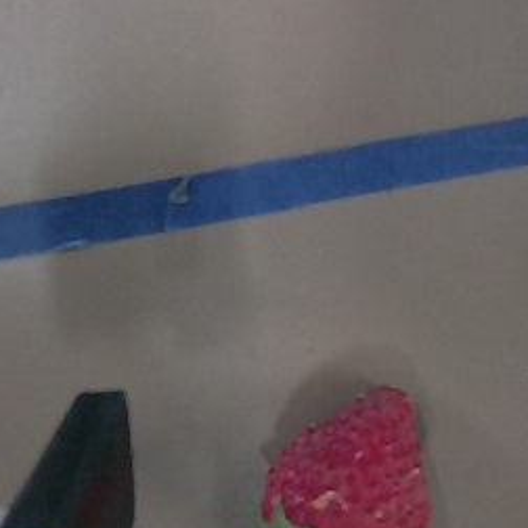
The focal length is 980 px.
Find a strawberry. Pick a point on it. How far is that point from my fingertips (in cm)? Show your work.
Where the fingertips would meet: at (422, 417), depth ≈ 15.9 cm
Strawberry: at (346, 508), depth ≈ 16.8 cm
Ahead = object depth - fingertip depth = 16.8 - 15.9 = 0.9 cm
Right of the fingertips ≈ -1.2 cm
Down from the fingertips ≈ 1.8 cm
Straight-line distance = √(ahead² + right² + down²) = √(0.9² + (-1.2)² + 1.8²) = 2.3 cm
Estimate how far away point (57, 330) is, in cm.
17.9
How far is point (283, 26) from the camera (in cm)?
17.3
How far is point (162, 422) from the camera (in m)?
0.187
